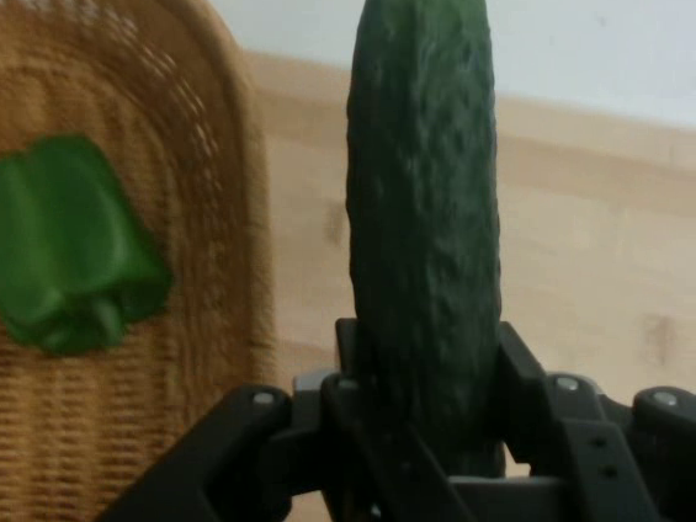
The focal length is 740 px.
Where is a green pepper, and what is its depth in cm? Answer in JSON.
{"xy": [62, 240], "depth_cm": 29.0}
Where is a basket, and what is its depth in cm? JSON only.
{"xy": [67, 426], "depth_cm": 32.2}
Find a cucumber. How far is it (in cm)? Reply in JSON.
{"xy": [425, 202], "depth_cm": 14.4}
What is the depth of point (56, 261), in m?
0.29
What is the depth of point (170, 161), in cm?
35.4
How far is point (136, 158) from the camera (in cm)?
35.5
